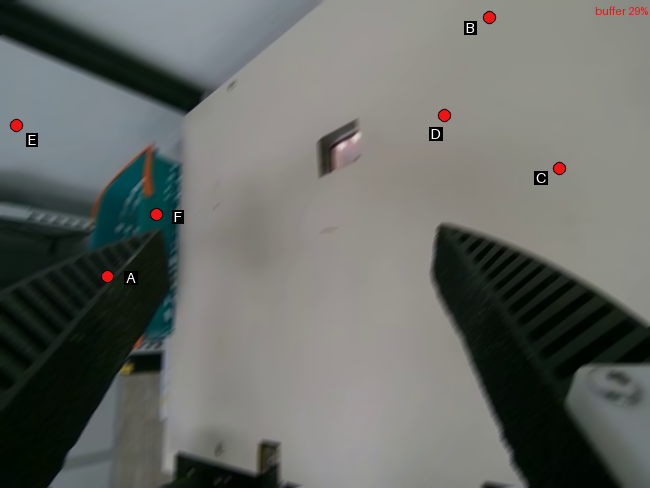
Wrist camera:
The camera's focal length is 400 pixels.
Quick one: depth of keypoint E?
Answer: Looks like 34.6 inches.
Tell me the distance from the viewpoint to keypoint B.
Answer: It's roughly 14.4 inches from the lens.
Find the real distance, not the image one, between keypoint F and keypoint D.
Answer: About 21.2 inches, straight-line.
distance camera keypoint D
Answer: It's roughly 15.1 inches from the lens.
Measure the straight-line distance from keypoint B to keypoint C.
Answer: The distance is about 6.5 inches.
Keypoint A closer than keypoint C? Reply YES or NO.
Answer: YES.
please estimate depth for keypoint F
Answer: Looks like 28.2 inches.
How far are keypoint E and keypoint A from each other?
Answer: Best guess: 41.2 inches.
